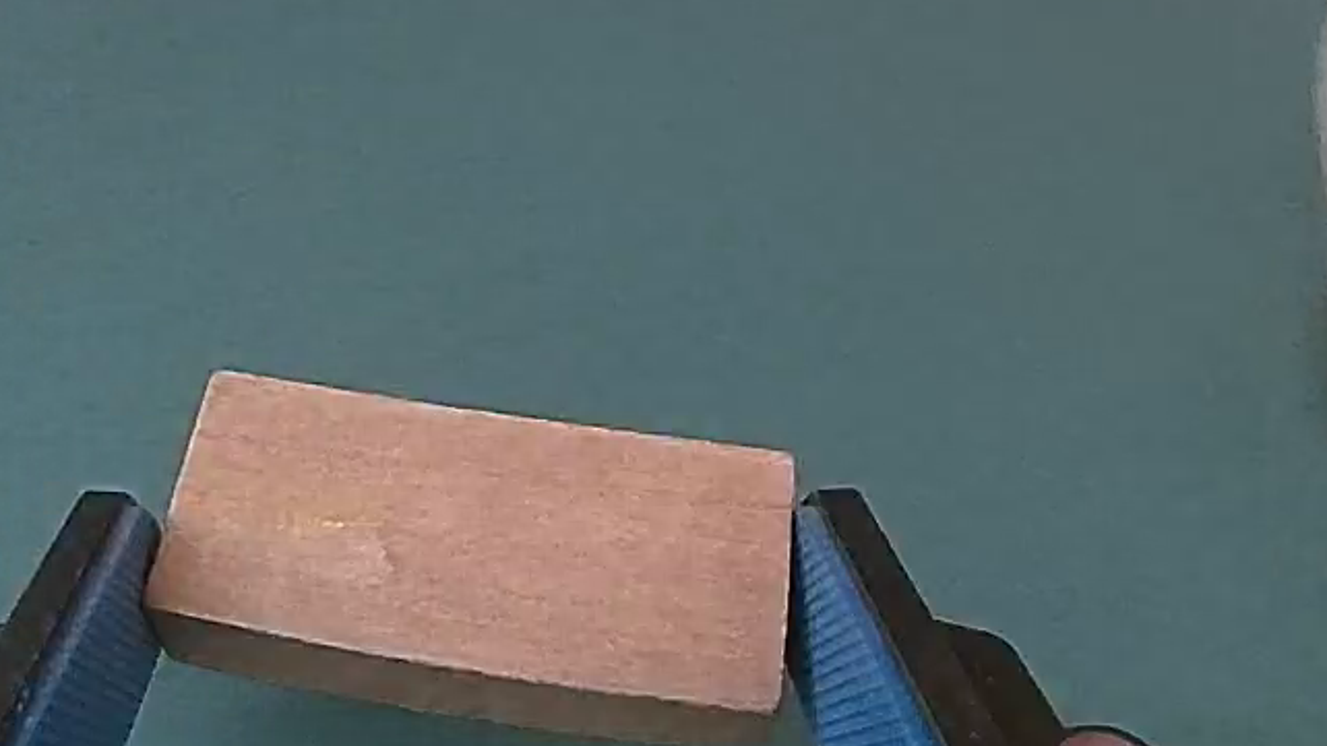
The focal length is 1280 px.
How long is the brown cardboard-coloured block at (526,571) physically?
1. 20 millimetres
2. 34 millimetres
3. 58 millimetres
4. 11 millimetres
=> 3. 58 millimetres
